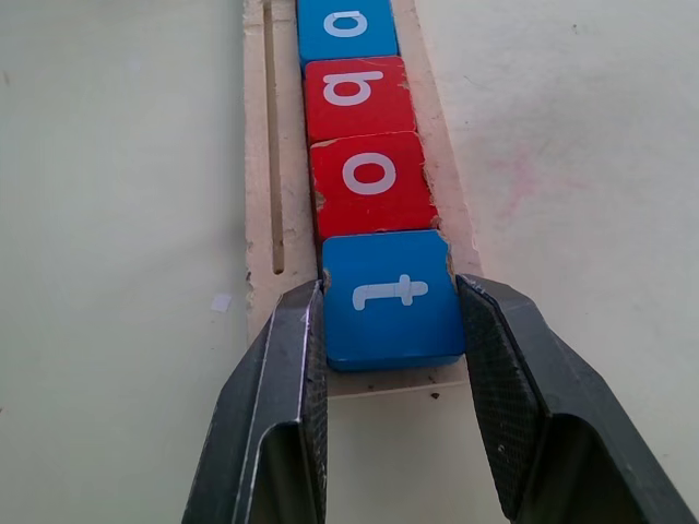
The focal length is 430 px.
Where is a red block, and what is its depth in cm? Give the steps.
Pixel: (357, 97)
Endpoints: (306, 103), (409, 90)
Size in the image = sqrt((409 - 306)**2 + (103 - 90)**2) = 104 px
Actual size ~ 3.1 cm
Depth = focal length * actual size / size in the image = 430 * 3.1 / 104 = 12.8 cm
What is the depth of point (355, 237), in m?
0.103
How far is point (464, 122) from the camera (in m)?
0.140
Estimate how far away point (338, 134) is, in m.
0.123
